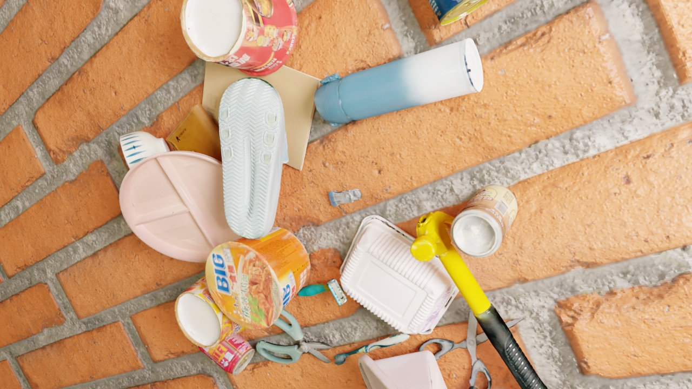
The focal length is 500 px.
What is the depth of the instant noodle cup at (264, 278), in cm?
81.4
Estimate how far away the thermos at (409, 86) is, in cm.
63.8
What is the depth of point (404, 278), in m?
0.701
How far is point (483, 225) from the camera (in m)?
0.575
